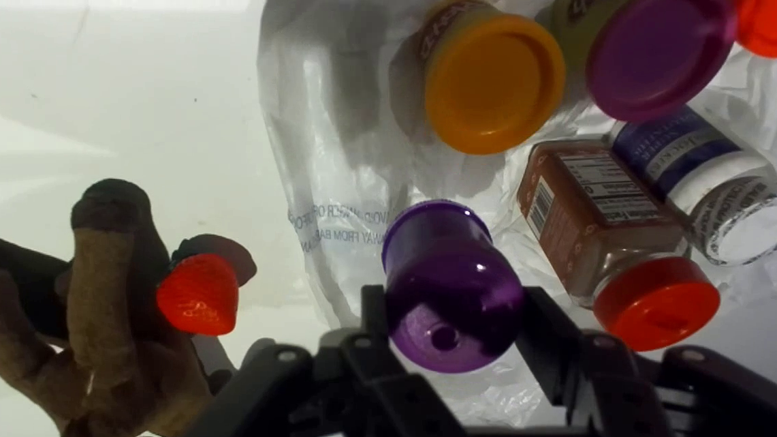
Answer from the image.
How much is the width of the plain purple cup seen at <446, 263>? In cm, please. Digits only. 4.2
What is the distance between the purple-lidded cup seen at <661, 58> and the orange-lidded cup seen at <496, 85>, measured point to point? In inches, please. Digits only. 2.4
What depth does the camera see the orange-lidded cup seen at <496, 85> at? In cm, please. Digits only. 18.0
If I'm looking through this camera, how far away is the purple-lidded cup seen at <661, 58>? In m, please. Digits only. 0.182
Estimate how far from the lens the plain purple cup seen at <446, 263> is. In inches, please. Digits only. 6.1
